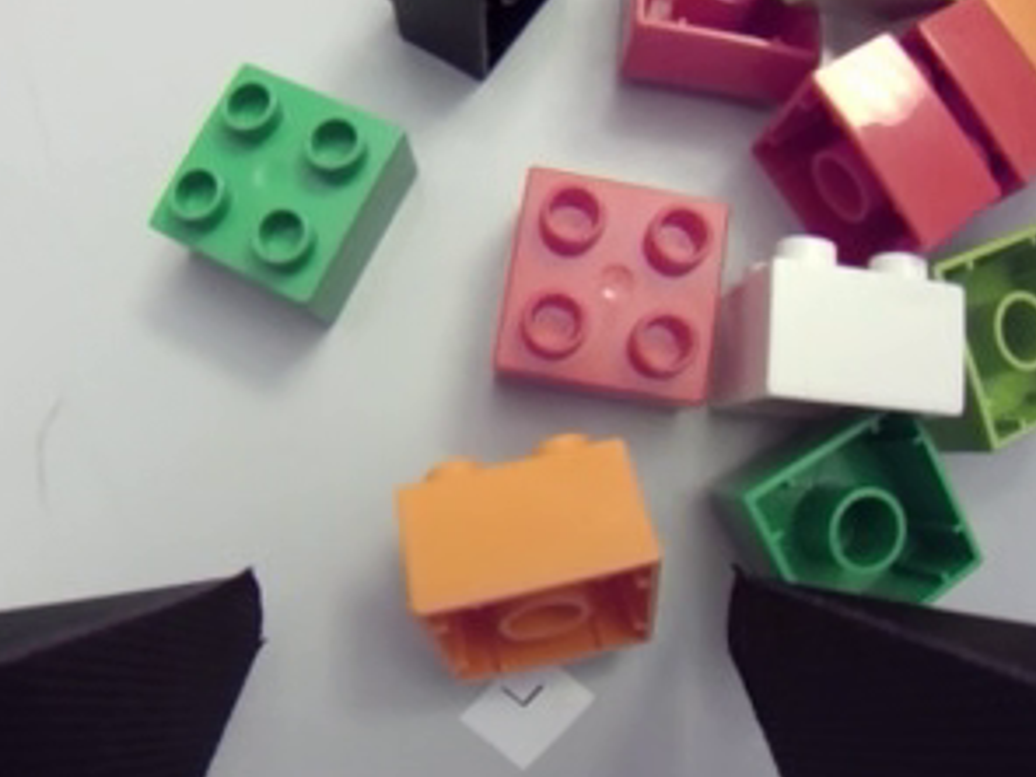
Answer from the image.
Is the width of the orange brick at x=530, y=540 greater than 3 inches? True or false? False.
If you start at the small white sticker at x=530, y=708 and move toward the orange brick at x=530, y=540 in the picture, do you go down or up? up
